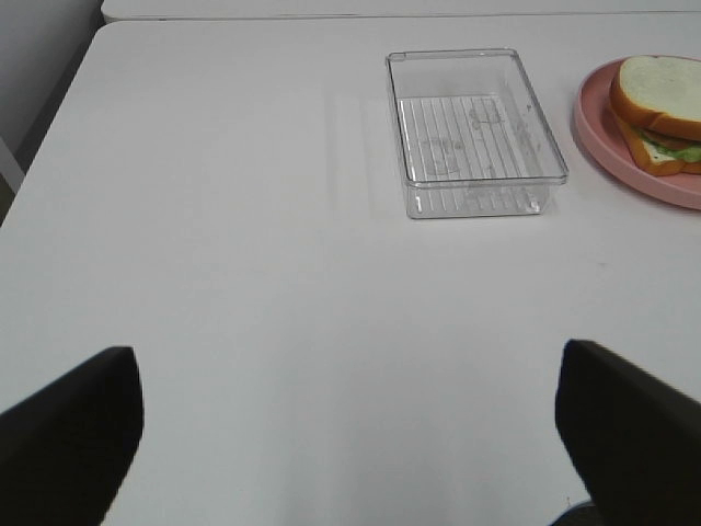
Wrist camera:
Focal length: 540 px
900 millimeters: is point (493, 335) farther than that from the camera? Return a boolean.
false

Distance from point (72, 295) to point (194, 299) (mm)? Reply in plain English.
Straight line: 94 millimeters.

For my depth test, please say which of point (422, 96) and point (449, 357) is the farther object. Reply in plain English.
point (422, 96)

Compute the depth of point (172, 324) in camera coordinates. Measure in mm. Reply in plain English.
It's 406 millimeters away.

How far apart, point to point, are point (449, 357) and point (60, 218) (mm)? Reply in plain English.
It's about 348 millimeters.

Check whether the distance from the camera to point (72, 295) is below 1000 millimeters. Return a boolean.
true

depth from camera for point (194, 299)
Measure in mm. Reply in plain English.
Estimated at 420 millimeters.

Please report the distance between the lens and point (60, 218). Measure in mm. Reply in plain English.
473 millimeters.

